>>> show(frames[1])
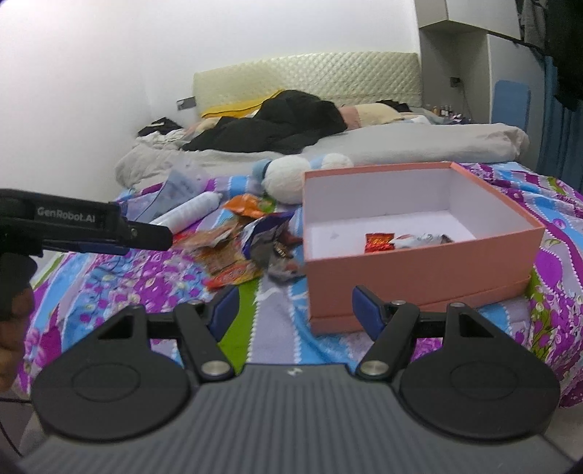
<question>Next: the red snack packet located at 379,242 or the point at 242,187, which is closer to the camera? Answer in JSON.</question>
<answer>{"answer": "red snack packet located at 379,242"}</answer>
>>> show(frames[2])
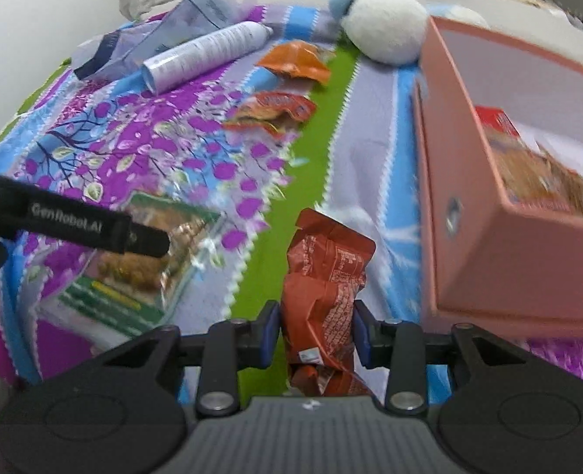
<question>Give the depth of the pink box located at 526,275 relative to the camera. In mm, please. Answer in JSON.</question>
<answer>{"answer_mm": 127}</answer>
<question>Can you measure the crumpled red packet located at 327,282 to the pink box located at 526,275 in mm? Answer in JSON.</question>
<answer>{"answer_mm": 98}</answer>
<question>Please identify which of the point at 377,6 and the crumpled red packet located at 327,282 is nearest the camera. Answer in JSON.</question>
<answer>{"answer": "crumpled red packet located at 327,282"}</answer>
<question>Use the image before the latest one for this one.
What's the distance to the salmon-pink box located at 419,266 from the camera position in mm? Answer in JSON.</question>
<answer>{"answer_mm": 272}</answer>
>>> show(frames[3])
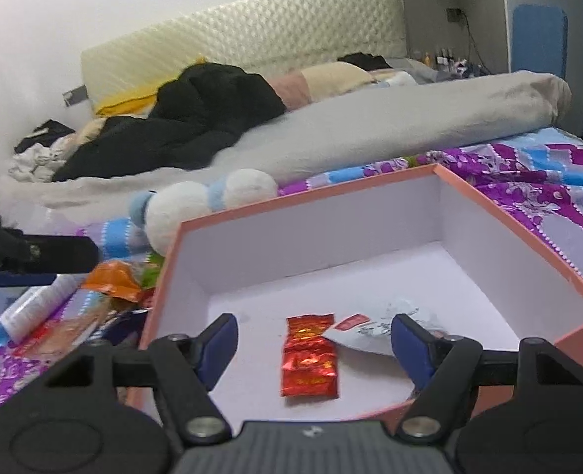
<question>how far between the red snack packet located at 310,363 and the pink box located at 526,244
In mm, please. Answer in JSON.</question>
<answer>{"answer_mm": 234}</answer>
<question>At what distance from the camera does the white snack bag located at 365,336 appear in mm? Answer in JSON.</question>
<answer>{"answer_mm": 315}</answer>
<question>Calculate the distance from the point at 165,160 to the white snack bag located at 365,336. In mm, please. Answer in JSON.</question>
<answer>{"answer_mm": 672}</answer>
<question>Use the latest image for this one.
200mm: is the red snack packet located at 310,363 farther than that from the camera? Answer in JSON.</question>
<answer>{"answer": true}</answer>
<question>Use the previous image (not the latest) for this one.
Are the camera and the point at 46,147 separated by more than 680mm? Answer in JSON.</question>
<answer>{"answer": false}</answer>
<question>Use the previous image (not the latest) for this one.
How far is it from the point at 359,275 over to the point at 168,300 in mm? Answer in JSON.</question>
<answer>{"answer_mm": 133}</answer>
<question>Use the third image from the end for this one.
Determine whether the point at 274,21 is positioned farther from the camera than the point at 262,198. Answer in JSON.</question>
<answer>{"answer": true}</answer>
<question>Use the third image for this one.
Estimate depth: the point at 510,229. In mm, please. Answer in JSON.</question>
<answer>{"answer_mm": 301}</answer>
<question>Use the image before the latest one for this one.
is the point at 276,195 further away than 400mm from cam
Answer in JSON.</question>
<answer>{"answer": false}</answer>
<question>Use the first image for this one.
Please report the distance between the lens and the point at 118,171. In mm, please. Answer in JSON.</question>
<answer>{"answer_mm": 1106}</answer>
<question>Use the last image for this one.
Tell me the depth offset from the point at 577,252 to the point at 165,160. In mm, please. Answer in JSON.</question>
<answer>{"answer_mm": 444}</answer>
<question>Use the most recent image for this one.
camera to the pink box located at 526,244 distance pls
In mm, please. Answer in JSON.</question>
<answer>{"answer_mm": 277}</answer>
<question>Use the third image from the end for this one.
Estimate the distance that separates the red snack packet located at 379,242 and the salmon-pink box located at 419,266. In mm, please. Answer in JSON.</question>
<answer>{"answer_mm": 184}</answer>
